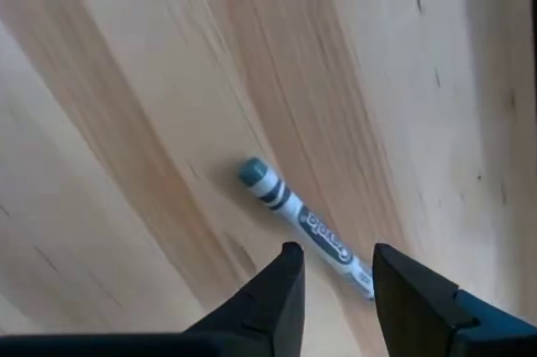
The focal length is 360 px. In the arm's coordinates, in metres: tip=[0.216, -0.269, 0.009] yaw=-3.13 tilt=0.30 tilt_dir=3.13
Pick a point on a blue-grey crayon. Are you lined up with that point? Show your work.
Blue-grey crayon: at (304, 224)
Where the gripper would land: (328, 237)
Error right in the picture: about -0.009 m
Error up in the picture: about 0.006 m
Picture right, in the arm's axes = (cos(yaw), sin(yaw)) = (cos(-3.13), sin(-3.13)) = (-1.000, -0.012)
Picture up, in the arm's axes = (-sin(yaw), cos(yaw)) = (0.012, -1.000)
Move = error right * picture right + error up * picture up = -0.009 * (-1.000, -0.012) + 0.006 * (0.012, -1.000) = (0.009, -0.006) m
Target = tip + move = (0.216, -0.269) + (0.009, -0.006) = (0.225, -0.275) m
Length of the move = sqrt(0.009^2 + (-0.006)^2) = 0.011 m
Lined up (within 0.02 m)? 0.011 < 0.02, so yes
